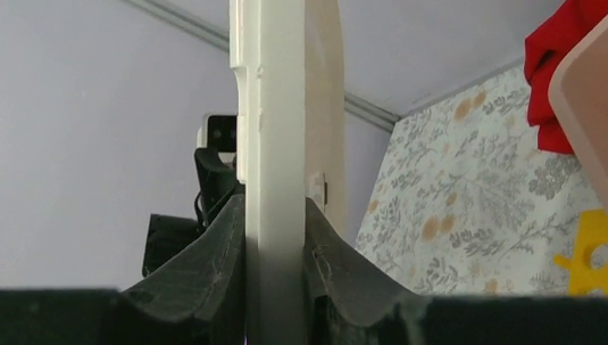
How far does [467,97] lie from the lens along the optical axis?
79.2cm

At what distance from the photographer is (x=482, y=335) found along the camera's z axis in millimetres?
33

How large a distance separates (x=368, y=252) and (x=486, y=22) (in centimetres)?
42.9

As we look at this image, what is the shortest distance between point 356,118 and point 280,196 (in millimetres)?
957

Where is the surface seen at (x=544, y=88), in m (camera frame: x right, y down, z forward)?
(0.259, -0.091, 0.538)

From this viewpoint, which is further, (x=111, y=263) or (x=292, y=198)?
(x=111, y=263)

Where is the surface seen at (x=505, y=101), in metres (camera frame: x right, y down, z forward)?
(0.277, -0.098, 0.691)

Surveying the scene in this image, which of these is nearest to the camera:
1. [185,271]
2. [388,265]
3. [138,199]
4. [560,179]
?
[185,271]

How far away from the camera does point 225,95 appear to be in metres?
0.96

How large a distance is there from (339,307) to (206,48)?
95.5 centimetres

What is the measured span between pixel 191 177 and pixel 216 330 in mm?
874

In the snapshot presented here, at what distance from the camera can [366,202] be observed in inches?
40.01

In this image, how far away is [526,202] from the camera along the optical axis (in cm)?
57.2

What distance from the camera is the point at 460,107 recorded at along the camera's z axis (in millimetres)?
799

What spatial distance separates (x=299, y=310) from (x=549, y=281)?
0.47 m

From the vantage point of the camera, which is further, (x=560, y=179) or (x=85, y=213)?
(x=85, y=213)

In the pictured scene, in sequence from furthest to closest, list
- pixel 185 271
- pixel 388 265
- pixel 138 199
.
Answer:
pixel 138 199, pixel 388 265, pixel 185 271

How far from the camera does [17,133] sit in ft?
2.73

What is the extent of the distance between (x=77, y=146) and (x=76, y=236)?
16.0 cm

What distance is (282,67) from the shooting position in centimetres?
10.3

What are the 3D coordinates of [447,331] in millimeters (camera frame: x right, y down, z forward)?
(9, 10, 33)

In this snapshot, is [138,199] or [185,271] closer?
[185,271]

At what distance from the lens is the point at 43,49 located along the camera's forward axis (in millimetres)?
865
